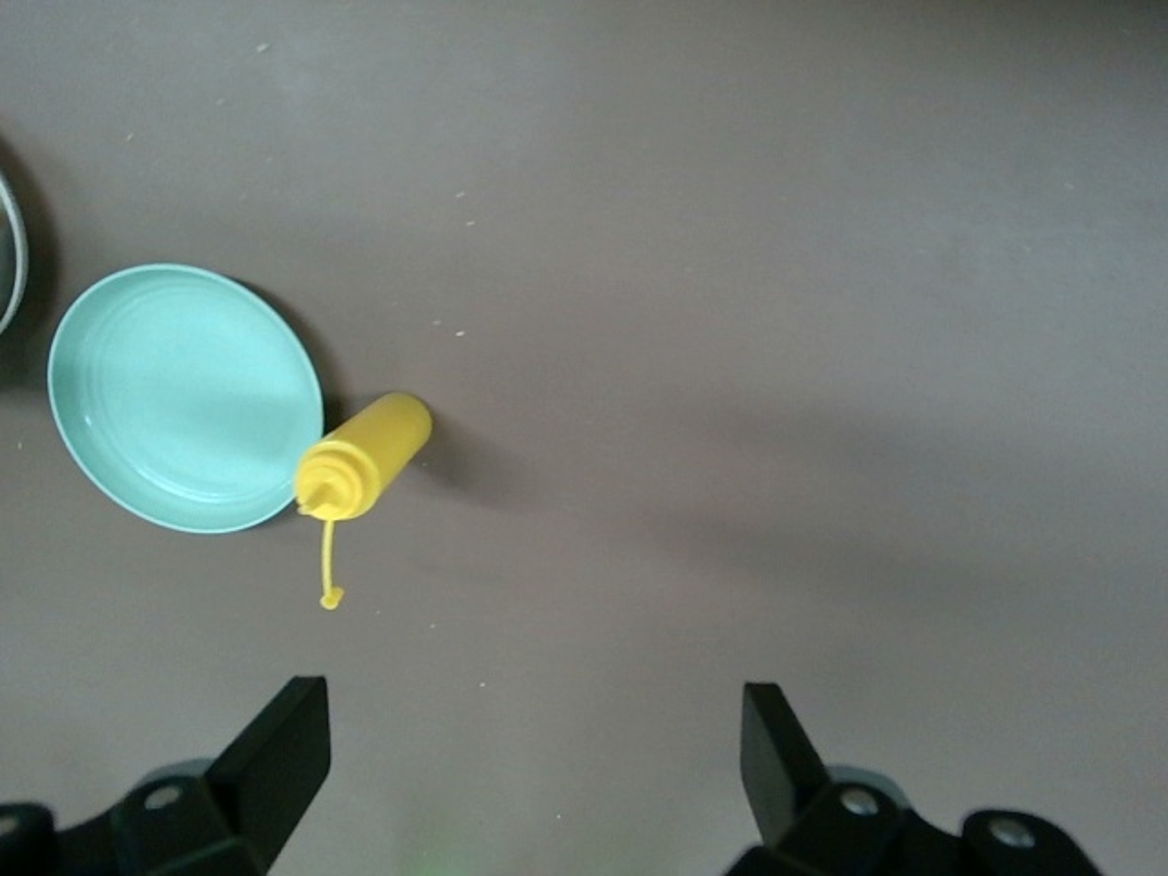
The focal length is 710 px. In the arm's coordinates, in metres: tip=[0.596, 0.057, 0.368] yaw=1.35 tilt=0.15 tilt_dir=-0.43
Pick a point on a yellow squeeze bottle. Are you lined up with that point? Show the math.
Yellow squeeze bottle: at (347, 469)
Where the gripper would land: (583, 393)
Gap right in the image ≈ -0.126 m
Gap up in the image ≈ -0.014 m
Image right, in the arm's axes = (cos(yaw), sin(yaw)) = (cos(1.35), sin(1.35)) = (0.219, 0.976)
Image up, in the arm's axes = (-sin(yaw), cos(yaw)) = (-0.976, 0.219)
Move = gap right × image right + gap up × image up = -0.126 × (0.219, 0.976) + (-0.014) × (-0.976, 0.219) = (-0.014, -0.126) m
Target = tip + move = (0.596, 0.057) + (-0.014, -0.126) = (0.582, -0.069) m
Distance to move = √((-0.014)² + (-0.126)²) = 0.127 m
Lined up (within 0.02 m)? 0.127 ≥ 0.02, so no
